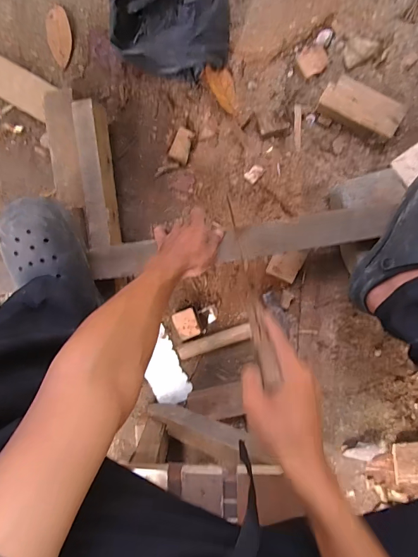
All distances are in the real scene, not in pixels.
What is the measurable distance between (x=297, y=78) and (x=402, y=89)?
0.616ft

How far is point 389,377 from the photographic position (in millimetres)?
727

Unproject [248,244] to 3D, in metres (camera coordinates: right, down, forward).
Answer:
(0.066, -0.056, 0.616)

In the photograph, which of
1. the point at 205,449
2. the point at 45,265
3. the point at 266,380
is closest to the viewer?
the point at 266,380

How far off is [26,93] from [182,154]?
12.09 inches

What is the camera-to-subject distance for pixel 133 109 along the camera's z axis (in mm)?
683

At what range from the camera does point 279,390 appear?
13.49 inches

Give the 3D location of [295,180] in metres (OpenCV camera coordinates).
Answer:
(0.160, -0.182, 0.697)

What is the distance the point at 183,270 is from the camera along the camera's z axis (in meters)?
0.478

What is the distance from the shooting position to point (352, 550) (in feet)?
0.924

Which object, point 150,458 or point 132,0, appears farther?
point 132,0

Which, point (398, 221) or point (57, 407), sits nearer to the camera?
point (57, 407)

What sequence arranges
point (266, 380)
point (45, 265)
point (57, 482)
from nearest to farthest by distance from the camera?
point (57, 482), point (266, 380), point (45, 265)

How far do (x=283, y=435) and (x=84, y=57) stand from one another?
71.0 centimetres

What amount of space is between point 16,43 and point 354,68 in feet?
2.034

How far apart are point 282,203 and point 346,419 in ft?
1.475

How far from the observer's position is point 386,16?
2.231 ft

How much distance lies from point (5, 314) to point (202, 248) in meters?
0.276

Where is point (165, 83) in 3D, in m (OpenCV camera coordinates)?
(-0.082, -0.359, 0.683)

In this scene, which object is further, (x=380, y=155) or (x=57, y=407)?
(x=380, y=155)

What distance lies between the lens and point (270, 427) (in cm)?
32.7

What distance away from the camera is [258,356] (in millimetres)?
381

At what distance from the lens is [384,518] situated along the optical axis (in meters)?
0.365
